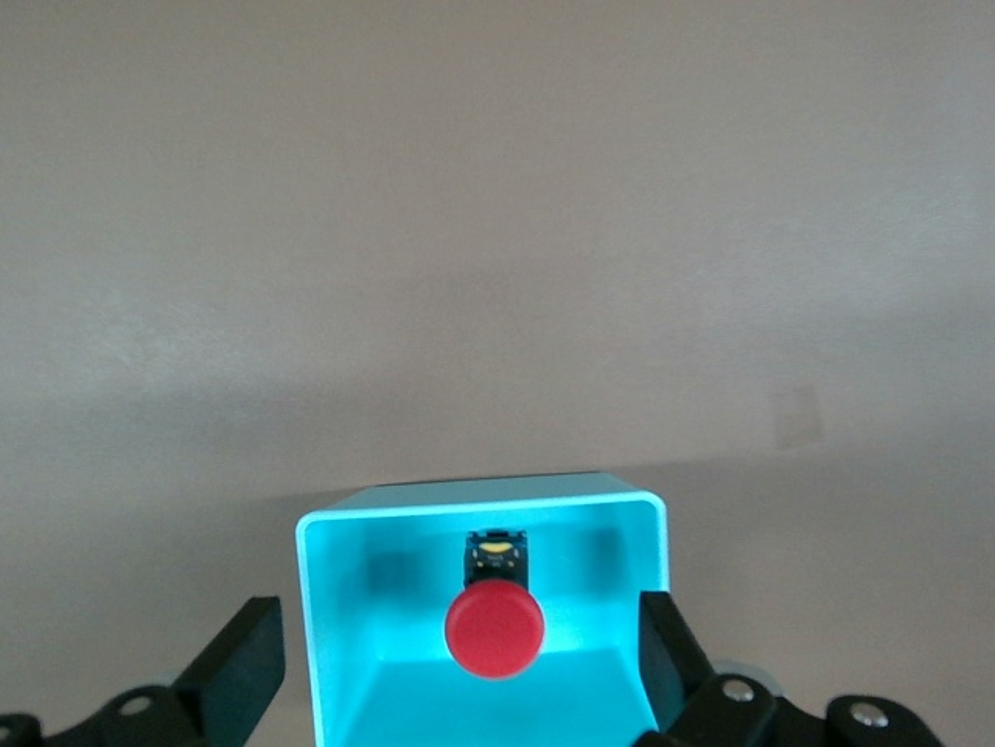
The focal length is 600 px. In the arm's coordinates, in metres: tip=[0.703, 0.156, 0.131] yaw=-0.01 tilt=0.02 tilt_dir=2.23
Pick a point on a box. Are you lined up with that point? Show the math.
Box: pixel (330, 621)
Spot straight below the gripper: (485, 490)
Error right in the picture ~ -0.064 m
Error up in the picture ~ -0.043 m
Picture right, in the arm's axes = (cos(yaw), sin(yaw)) = (cos(-0.01), sin(-0.01)) = (1.000, -0.010)
Picture up, in the arm's axes = (-sin(yaw), cos(yaw)) = (0.010, 1.000)
Move = error right * picture right + error up * picture up = -0.064 * (1.000, -0.010) + (-0.043) * (0.010, 1.000) = (-0.064, -0.042) m
Target = tip + move = (0.703, 0.156) + (-0.064, -0.042) = (0.639, 0.114) m
Distance to move = sqrt((-0.064)**2 + (-0.042)**2) = 0.077 m
Lined up (within 0.02 m)? 0.077 >= 0.02, so no
